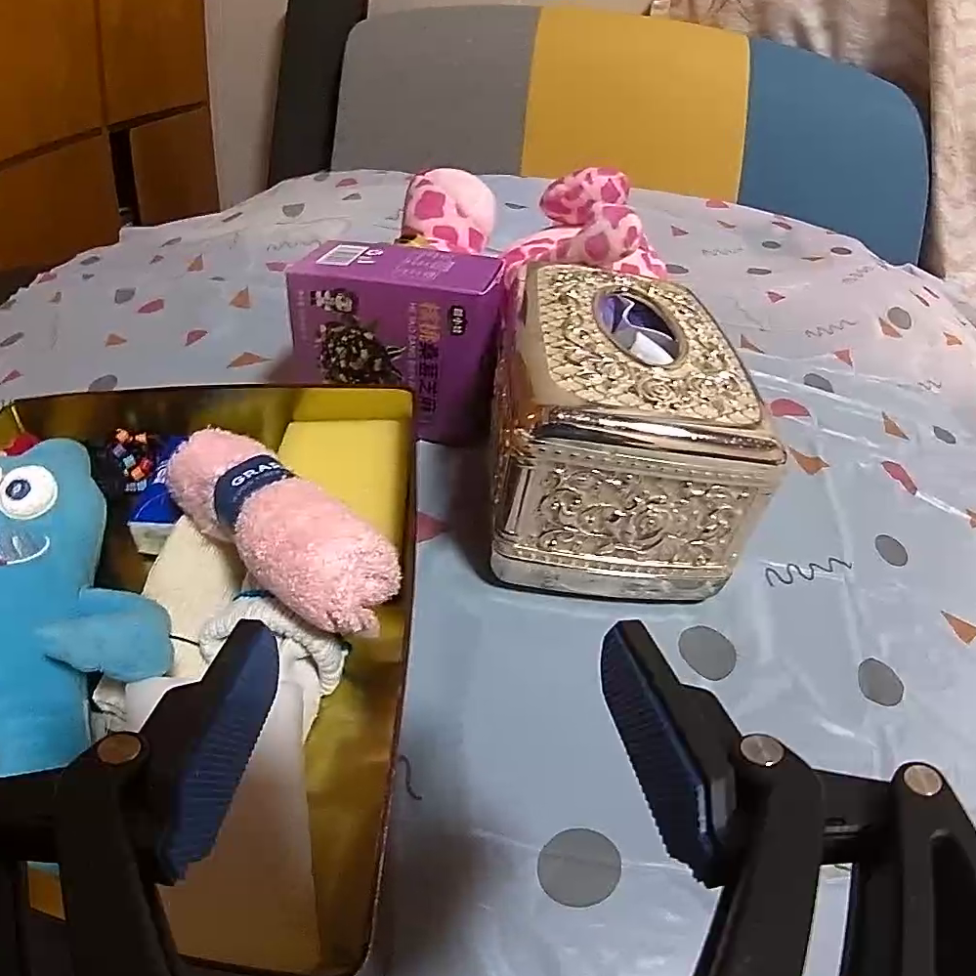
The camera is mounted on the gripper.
> The ornate gold tissue box located at (638, 451) stays where it is. Does the pink roll located at (302, 544) need to be moved left or right to reach it?
right
> Seen from the wrist camera, is moving the blue plush toy located at (41, 623) toward the ornate gold tissue box located at (638, 451) a move to the right or to the left?
right
> If the pink spotted plush located at (448, 209) were slid to the pink roll located at (302, 544), which way would it move in the image, down or up?
down
> Given that the pink spotted plush located at (448, 209) won't move, must the blue plush toy located at (41, 623) go left or right to reach it?
right
> Based on the photo, is the pink roll located at (302, 544) too wide to grip with fingers that open to 4 in? Return a boolean.
false
> camera-relative depth of the pink spotted plush located at (448, 209) versus the pink roll located at (302, 544): farther or closer?
farther
> quick one: in the image, would the blue plush toy located at (41, 623) go down or up to get to the pink spotted plush located at (448, 209)?
up
